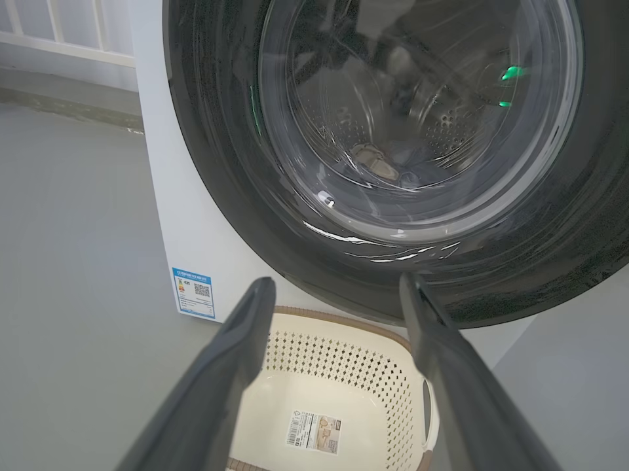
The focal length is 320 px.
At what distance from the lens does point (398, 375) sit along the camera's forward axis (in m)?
0.456

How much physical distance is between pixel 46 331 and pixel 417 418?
1.804 feet

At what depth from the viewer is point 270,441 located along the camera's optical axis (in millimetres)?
443

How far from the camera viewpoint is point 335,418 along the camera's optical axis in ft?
1.546

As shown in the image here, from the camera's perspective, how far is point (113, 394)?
45.8 centimetres

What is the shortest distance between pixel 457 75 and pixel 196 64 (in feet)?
0.828

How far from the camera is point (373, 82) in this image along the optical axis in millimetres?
328

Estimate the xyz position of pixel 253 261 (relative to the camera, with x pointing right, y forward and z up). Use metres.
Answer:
(-0.086, 0.464, -0.038)

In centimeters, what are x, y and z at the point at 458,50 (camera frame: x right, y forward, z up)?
(13.8, 28.7, 17.9)

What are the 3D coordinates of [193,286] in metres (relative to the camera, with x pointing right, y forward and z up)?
(-0.186, 0.516, -0.079)

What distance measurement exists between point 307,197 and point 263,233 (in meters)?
0.068

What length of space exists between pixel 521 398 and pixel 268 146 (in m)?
0.583

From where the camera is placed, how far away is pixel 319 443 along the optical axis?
1.454 feet

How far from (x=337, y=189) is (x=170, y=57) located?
214 millimetres

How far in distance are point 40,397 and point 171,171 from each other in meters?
0.345

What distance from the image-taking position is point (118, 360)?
498 millimetres

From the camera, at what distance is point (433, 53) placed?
297 mm

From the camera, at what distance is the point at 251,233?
1.255 feet

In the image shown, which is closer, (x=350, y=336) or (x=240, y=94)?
(x=240, y=94)

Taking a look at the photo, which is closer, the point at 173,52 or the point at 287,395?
the point at 173,52
